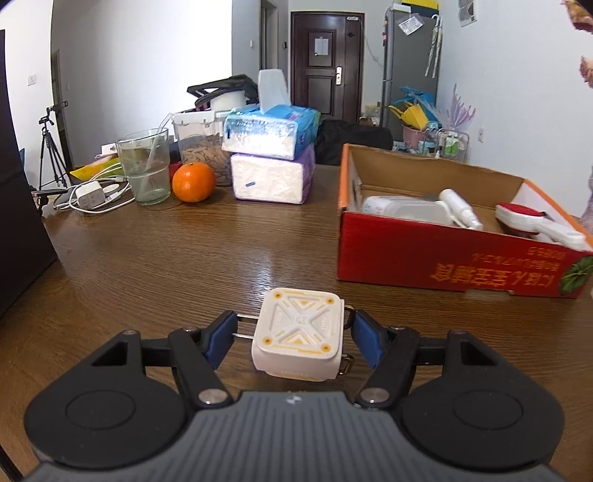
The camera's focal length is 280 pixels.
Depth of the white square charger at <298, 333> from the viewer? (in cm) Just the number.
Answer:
11.6
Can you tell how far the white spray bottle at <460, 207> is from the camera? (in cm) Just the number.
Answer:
33.2
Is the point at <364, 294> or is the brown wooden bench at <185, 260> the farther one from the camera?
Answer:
brown wooden bench at <185, 260>
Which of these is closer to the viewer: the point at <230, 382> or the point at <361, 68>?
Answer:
point at <230, 382>
